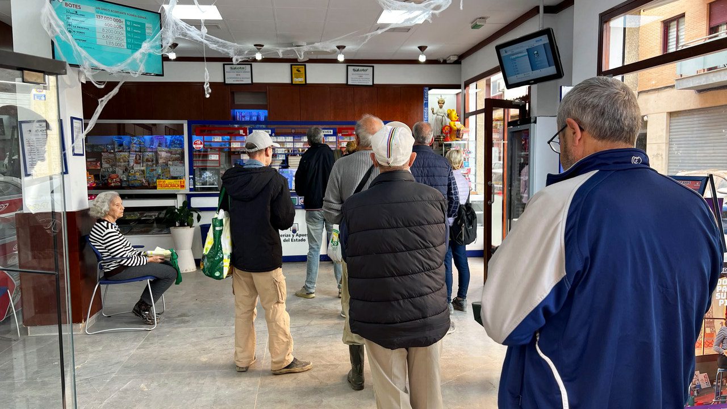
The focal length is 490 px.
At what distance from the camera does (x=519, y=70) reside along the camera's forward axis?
5.52 m

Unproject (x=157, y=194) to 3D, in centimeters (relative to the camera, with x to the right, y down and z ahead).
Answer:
(-302, -15, 721)

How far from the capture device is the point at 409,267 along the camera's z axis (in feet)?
6.43

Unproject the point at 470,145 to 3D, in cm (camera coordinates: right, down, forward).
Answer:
(184, -101, 847)

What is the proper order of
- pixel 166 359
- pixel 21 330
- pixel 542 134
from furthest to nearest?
pixel 542 134, pixel 166 359, pixel 21 330

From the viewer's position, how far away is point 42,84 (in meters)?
1.99

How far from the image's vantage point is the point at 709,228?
3.88ft

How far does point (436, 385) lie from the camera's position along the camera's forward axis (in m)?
2.14

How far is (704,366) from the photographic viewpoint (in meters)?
2.42

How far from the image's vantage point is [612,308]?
112cm

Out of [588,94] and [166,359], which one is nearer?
[588,94]

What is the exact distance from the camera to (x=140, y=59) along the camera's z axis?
4.23 m

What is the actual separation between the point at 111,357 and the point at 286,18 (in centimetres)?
430

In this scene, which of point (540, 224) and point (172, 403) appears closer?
point (540, 224)

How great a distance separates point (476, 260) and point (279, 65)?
4613 millimetres

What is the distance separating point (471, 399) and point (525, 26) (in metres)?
4.86

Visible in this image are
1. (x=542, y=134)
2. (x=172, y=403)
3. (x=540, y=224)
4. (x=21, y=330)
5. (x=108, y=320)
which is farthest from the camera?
(x=542, y=134)

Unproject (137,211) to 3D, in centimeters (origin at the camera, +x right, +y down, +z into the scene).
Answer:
(-322, 10, 699)

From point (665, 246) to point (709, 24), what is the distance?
3161 millimetres

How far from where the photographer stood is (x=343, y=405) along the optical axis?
2875mm

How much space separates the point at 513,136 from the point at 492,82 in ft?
6.28

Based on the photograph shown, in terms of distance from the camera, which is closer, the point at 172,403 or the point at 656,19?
the point at 172,403

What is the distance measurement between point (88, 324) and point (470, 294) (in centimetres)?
364
